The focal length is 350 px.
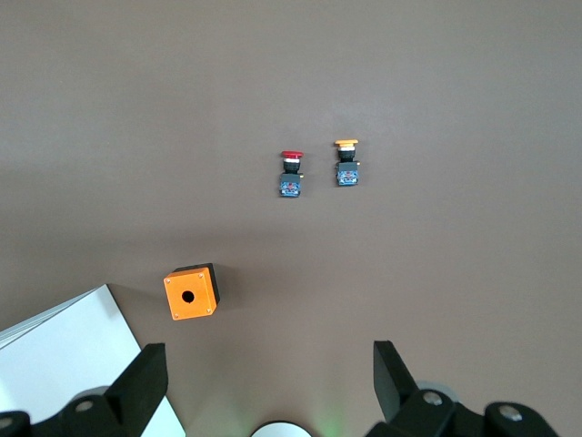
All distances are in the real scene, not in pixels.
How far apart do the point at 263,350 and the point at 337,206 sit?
1.035ft

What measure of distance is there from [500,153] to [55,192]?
811 mm

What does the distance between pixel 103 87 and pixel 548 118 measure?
0.782 m

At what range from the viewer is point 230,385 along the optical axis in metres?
0.700

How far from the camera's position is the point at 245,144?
62.4 centimetres

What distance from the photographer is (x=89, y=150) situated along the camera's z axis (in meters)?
0.633

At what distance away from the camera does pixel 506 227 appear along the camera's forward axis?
2.091ft

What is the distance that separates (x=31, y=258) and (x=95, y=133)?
0.893ft

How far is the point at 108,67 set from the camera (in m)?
0.610

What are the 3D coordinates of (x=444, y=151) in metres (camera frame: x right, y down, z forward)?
(0.267, -0.121, 0.619)

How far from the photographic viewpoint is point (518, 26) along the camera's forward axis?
58.3 centimetres

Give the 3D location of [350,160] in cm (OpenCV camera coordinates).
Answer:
(9.9, -10.2, 60.8)

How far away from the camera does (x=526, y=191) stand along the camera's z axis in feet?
2.055

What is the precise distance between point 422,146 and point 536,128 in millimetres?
199

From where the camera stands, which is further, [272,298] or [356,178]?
[272,298]

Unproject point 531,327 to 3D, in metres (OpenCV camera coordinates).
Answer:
(0.456, 0.205, 0.666)

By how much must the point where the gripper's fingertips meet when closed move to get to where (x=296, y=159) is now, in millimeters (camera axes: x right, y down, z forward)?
(16, -162, 434)

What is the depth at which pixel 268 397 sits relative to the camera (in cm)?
70.2

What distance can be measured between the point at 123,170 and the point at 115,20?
256 mm

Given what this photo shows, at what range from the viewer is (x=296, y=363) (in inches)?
27.14

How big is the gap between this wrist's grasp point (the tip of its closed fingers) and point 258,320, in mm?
534

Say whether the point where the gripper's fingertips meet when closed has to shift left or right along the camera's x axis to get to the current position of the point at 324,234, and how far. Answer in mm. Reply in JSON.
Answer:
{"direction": "right", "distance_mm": 68}

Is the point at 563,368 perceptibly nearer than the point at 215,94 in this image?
No

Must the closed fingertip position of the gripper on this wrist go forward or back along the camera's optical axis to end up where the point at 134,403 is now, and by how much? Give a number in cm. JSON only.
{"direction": "back", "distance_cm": 4.5}

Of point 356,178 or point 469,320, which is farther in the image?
point 469,320
